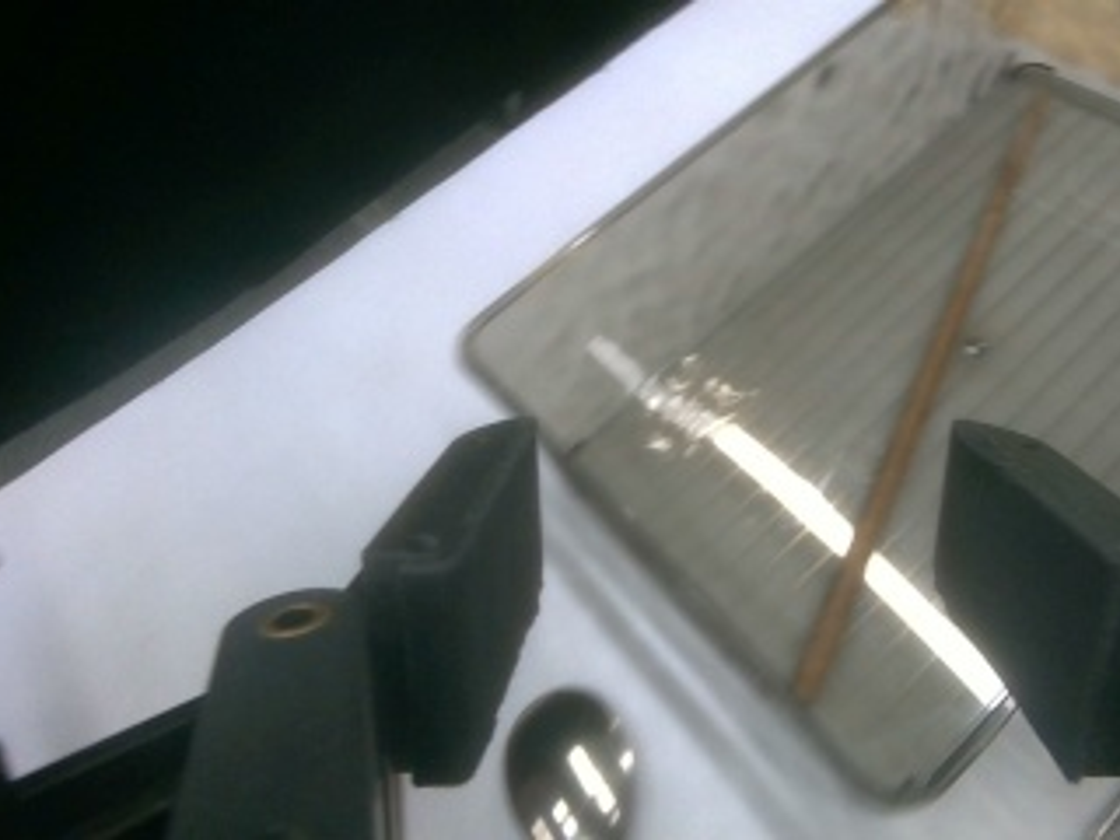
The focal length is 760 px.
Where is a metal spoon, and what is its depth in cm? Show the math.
Pixel: (572, 757)
Endpoints: (509, 764), (631, 764)
Span in the image = 631 - 509 = 122 px
True span ~ 3.6 cm
Depth = focal length * true span / span in the image = 760 * 3.6 / 122 = 22.4 cm
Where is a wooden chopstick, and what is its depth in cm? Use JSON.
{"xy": [824, 645], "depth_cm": 21.8}
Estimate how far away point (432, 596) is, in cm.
6.0
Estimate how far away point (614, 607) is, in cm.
23.8
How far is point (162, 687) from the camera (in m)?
0.257
